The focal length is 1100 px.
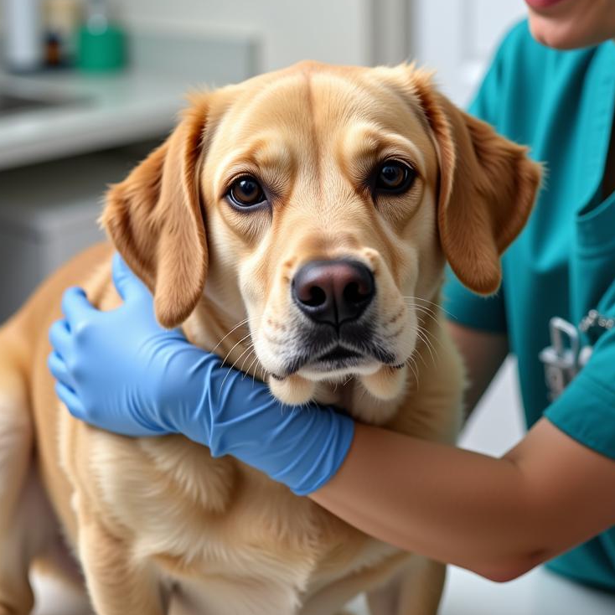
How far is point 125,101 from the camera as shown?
2.50 m

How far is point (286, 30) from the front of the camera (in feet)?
8.34

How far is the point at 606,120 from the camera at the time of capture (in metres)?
1.17

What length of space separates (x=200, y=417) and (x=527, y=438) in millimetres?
297

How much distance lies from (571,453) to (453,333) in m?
0.42

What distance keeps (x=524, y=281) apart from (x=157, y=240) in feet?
1.58

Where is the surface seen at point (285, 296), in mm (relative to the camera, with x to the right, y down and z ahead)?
(-17, -9, 829)

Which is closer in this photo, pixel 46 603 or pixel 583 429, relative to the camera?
pixel 583 429

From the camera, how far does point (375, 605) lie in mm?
1025

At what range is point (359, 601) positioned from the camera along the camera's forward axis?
118 centimetres

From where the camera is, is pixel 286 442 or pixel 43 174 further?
pixel 43 174

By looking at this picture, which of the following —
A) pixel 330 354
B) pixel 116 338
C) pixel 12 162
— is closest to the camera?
pixel 330 354

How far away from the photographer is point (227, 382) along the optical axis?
91cm

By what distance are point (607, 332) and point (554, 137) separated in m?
0.31

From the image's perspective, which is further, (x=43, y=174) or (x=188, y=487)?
(x=43, y=174)

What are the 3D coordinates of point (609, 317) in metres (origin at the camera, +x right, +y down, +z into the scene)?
(0.30, 0.01, 1.09)

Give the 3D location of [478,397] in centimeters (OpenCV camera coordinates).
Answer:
(21, 11, 134)

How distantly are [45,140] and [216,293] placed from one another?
1415 mm

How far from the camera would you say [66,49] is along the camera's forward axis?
2917 millimetres

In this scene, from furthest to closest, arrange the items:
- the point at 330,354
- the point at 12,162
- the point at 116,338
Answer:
the point at 12,162, the point at 116,338, the point at 330,354

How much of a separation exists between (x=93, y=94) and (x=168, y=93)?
0.18 meters

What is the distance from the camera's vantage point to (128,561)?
925 mm

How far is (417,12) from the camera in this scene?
2.40m
